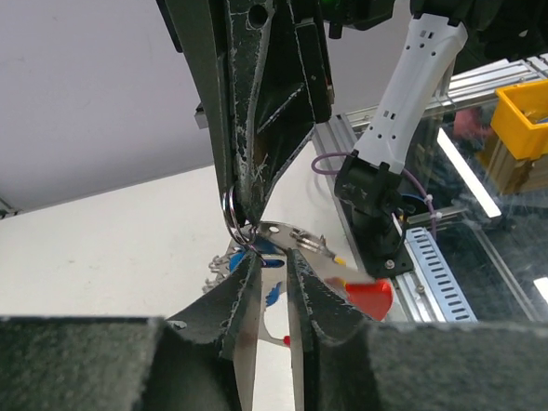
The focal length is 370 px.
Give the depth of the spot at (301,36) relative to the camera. 17.0 cm
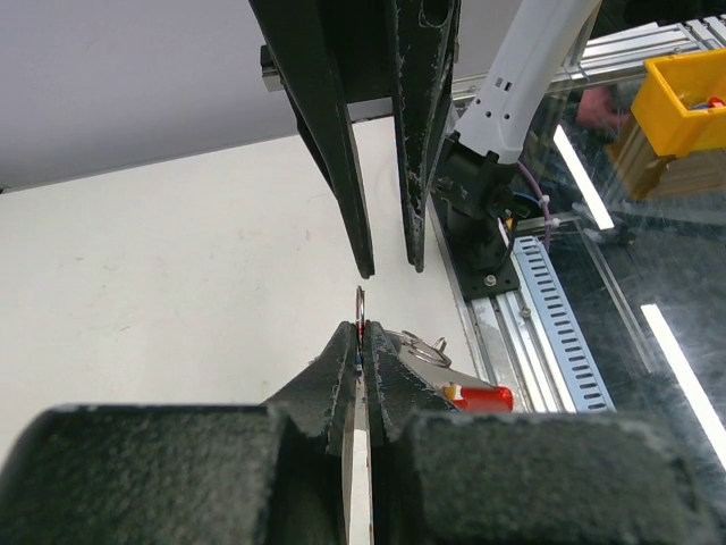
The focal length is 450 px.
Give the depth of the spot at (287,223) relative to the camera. 61.9 cm
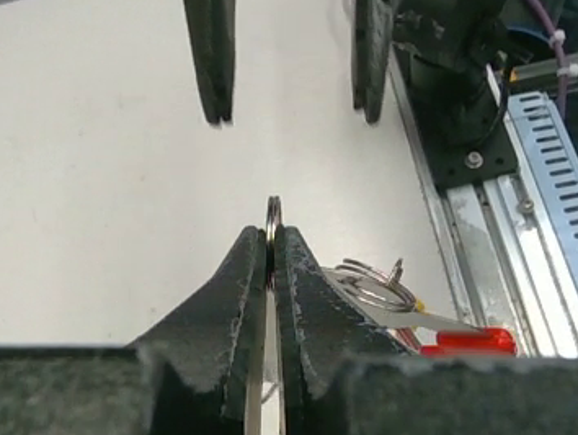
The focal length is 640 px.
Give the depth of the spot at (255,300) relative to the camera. 10.2 cm
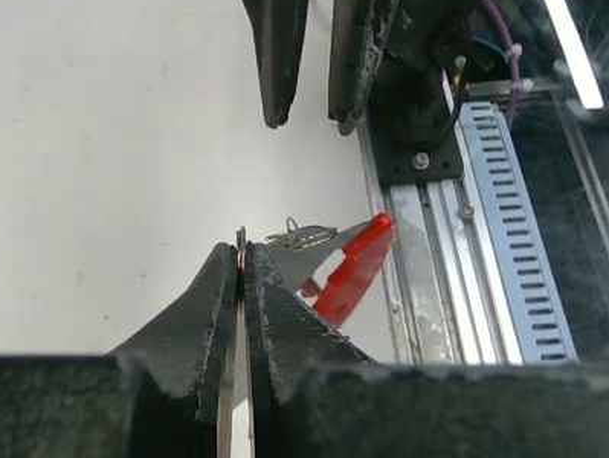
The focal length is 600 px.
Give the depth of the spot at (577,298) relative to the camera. 46.8 cm
